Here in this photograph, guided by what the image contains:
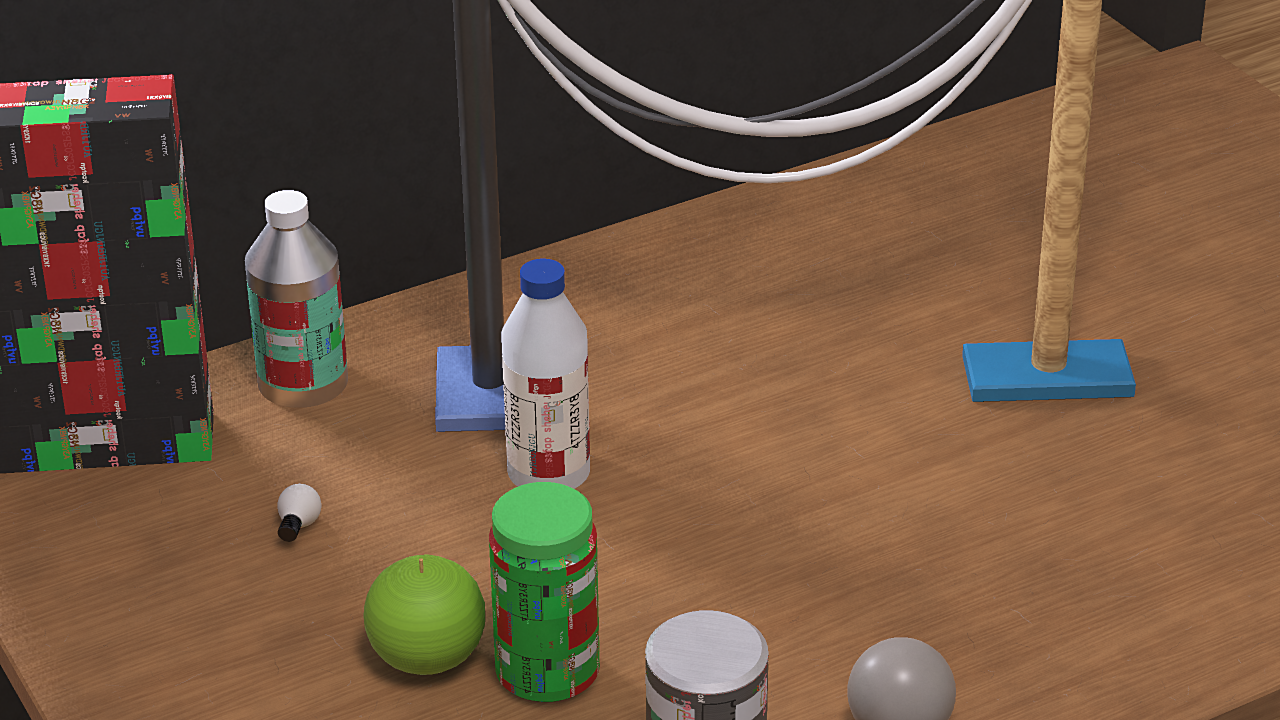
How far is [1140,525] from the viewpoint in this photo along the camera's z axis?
6.583 feet

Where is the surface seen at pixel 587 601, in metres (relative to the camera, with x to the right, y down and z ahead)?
(-0.033, 0.152, 1.828)

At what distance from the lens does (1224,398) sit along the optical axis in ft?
6.966

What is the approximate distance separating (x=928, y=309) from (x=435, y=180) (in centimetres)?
45.6

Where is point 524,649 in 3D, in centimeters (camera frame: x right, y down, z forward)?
(-7.3, 18.3, 183.6)

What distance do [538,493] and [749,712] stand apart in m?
0.200

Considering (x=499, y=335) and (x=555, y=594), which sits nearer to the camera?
(x=555, y=594)

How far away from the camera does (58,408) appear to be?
2033mm

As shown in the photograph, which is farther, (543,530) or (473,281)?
(473,281)

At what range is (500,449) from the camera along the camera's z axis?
2081mm

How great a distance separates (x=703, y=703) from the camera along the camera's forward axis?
1.723 meters

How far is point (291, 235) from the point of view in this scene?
205.6cm

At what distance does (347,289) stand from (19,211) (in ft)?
1.742

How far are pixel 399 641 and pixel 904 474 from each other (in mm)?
410

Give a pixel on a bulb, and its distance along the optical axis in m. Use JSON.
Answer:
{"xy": [297, 510], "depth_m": 1.990}

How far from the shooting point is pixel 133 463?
6.783 ft

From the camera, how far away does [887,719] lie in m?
1.794

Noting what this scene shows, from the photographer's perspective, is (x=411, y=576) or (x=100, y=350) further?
(x=100, y=350)
